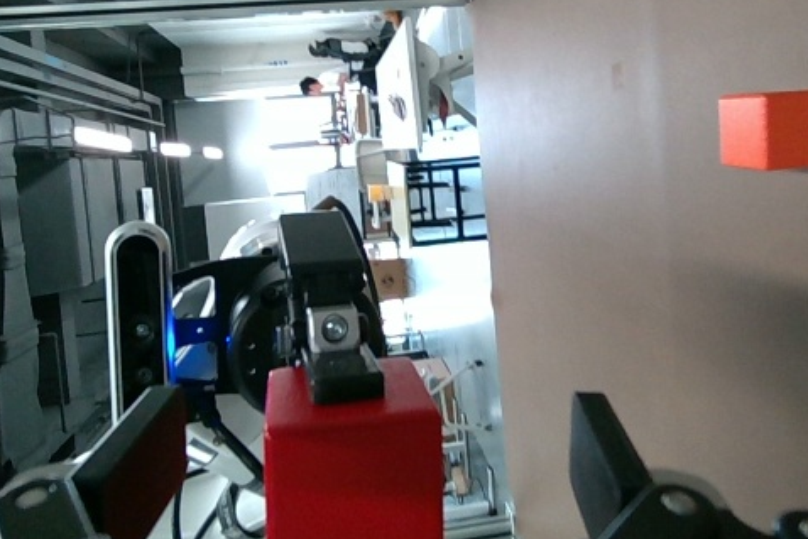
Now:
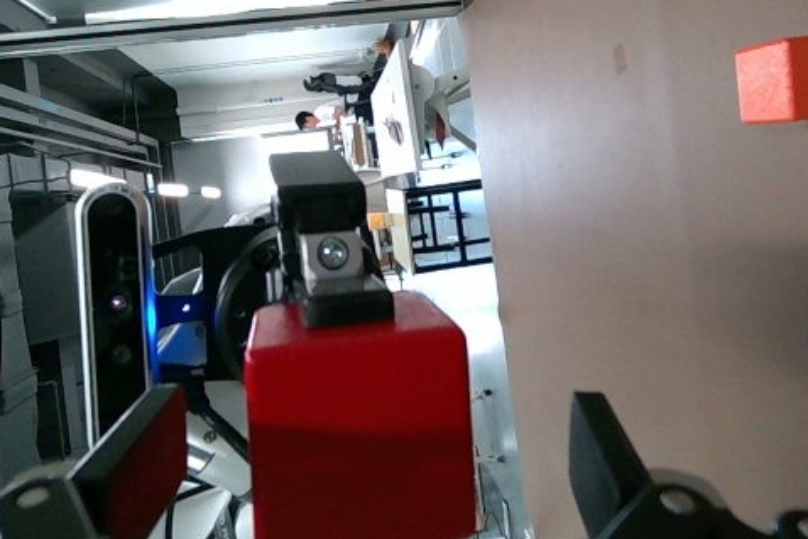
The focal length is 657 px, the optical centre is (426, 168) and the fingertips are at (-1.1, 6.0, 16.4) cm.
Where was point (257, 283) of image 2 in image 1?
[267, 321]
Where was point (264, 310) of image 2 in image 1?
[276, 373]
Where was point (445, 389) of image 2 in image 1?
[424, 464]
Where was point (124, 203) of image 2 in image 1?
[149, 244]
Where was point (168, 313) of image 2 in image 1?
[184, 334]
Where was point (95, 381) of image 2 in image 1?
[121, 397]
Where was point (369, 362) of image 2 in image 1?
[367, 437]
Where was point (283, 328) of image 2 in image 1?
[292, 400]
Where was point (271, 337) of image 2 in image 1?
[283, 410]
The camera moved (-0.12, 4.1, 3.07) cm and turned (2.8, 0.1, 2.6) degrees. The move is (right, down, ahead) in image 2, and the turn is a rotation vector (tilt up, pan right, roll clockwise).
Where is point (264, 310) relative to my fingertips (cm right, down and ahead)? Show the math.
Same point in image 1: (276, 373)
Lens distortion: small
Corrected for the turn = (276, 373) rotated by (-2.8, -0.1, -2.6) degrees = (283, 416)
Disparity in y = 416 − 310 = 106 px
Pixels from centre = 416 − 168 = 248 px
Depth = (focal length × move down − pixels from centre × move ahead) / disparity = (657 × 4.1 − 248 × 3.07) / 106 = (2693.7 − 761.36) / 106 = 1932.34 / 106 = 18.2 cm
Right of the camera = (x − centre x) × depth / focal length = (264 − 426) × 18.2 / 657 = -4.5 cm
Down from the camera = (y − centre y) × depth / focal length = (310 − 168) × 18.2 / 657 = 3.9 cm
Offset = (right, down, depth) − fingertips = (-4.5, 3.9, 18.2) − (-1.1, 6.0, 16.4) = (-3.4, -2.1, 1.8) cm
Between the fingers? no
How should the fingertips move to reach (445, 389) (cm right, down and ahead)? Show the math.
Same point in image 1: (424, 464)
Lens distortion: small
Corrected for the turn = (424, 464) rotated by (-2.8, -0.1, -2.6) degrees = (437, 503)
Disparity in y = 503 − 389 = 114 px
Pixels from centre = 503 − 168 = 335 px
Depth = (focal length × move down − pixels from centre × move ahead) / disparity = (657 × 4.1 − 335 × 3.07) / 114 = (2693.7 − 1028.45) / 114 = 1665.25 / 114 = 14.6 cm
Right of the camera = (x − centre x) × depth / focal length = (445 − 426) × 14.6 / 657 = 0.4 cm
Down from the camera = (y − centre y) × depth / focal length = (389 − 168) × 14.6 / 657 = 4.9 cm
Offset = (right, down, depth) − fingertips = (0.4, 4.9, 14.6) − (-1.1, 6.0, 16.4) = (1.5, -1.1, -1.8) cm
Between the fingers? maybe
